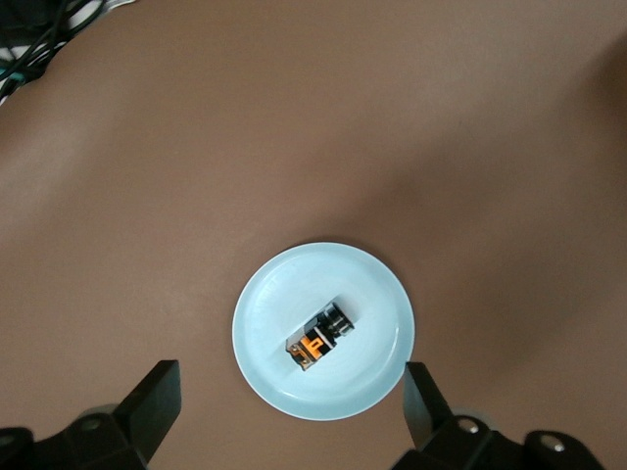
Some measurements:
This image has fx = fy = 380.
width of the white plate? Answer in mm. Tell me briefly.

186 mm, roughly.

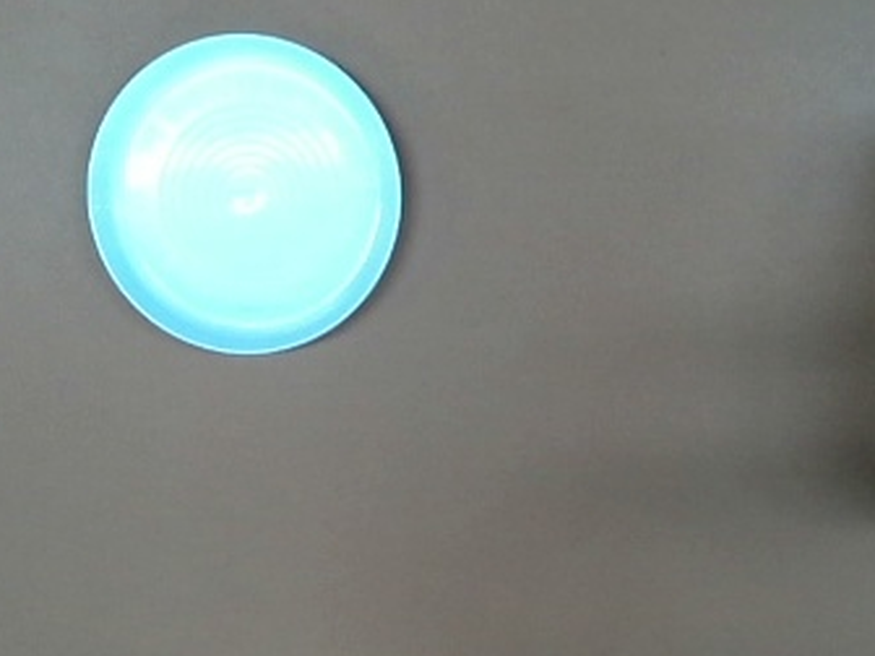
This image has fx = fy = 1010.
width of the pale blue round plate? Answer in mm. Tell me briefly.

184 mm, roughly.

